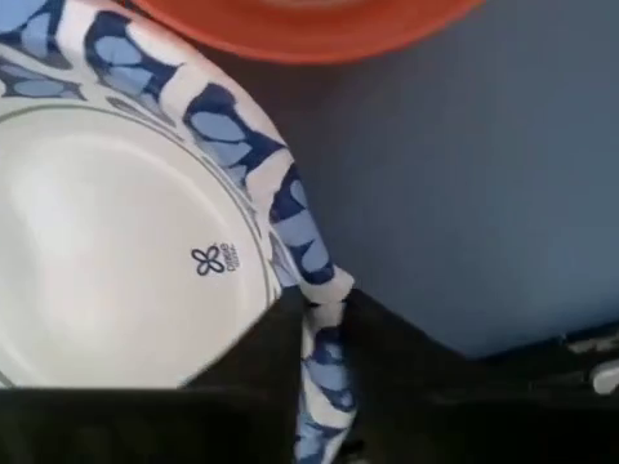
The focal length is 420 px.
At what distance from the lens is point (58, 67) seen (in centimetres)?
10.4

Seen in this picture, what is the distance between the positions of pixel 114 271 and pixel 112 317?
1.7 centimetres

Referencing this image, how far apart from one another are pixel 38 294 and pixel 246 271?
0.259ft

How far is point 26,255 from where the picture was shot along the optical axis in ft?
0.468

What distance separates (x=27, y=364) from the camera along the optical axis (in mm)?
149

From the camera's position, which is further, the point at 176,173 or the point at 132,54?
the point at 176,173

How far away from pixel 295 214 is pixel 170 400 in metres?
0.063

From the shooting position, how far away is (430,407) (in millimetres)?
54

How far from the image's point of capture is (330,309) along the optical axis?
0.098m

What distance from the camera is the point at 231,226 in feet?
0.454

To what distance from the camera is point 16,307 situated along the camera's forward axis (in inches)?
5.69

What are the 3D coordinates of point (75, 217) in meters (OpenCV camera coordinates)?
(-0.081, -0.005, 0.139)

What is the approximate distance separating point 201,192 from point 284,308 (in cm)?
6.2

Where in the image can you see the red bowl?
(306, 19)

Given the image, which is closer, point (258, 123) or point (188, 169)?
point (258, 123)

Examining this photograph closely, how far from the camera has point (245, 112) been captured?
0.090 m

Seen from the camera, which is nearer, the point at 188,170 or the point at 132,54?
the point at 132,54

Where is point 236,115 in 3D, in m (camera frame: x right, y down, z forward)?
(-0.016, -0.025, 0.090)
